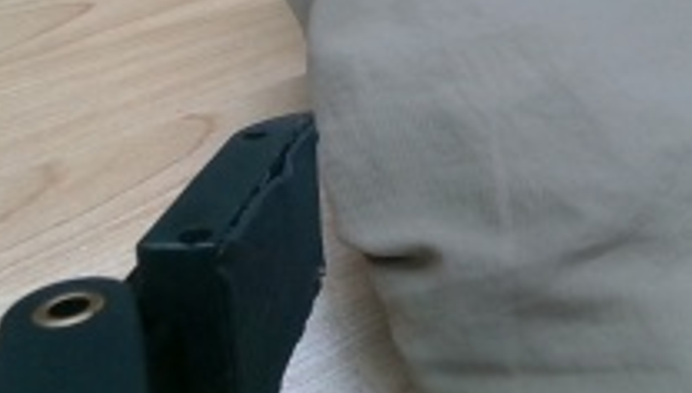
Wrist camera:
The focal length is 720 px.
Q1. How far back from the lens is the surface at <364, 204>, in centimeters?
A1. 15.1

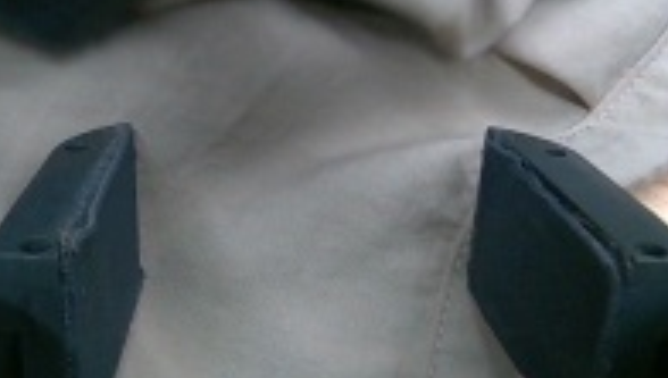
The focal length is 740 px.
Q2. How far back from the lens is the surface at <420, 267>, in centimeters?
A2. 9.4

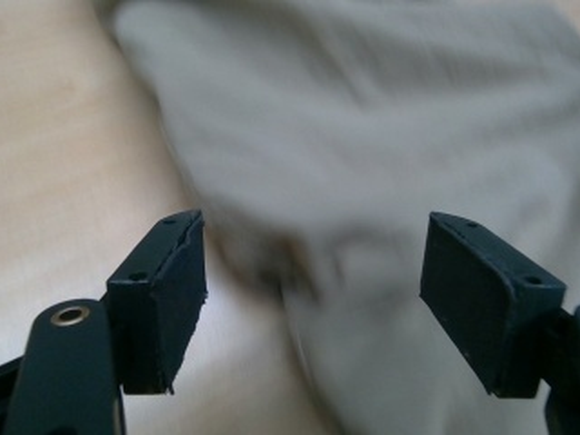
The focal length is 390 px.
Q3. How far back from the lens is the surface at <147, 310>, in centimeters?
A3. 6.7

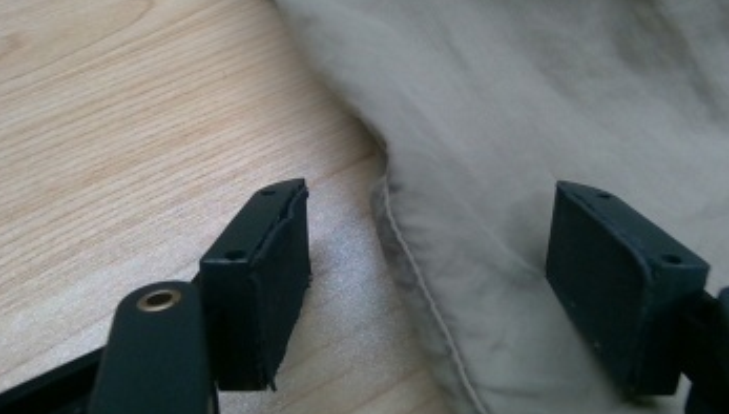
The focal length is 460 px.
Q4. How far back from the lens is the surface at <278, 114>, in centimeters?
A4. 13.2

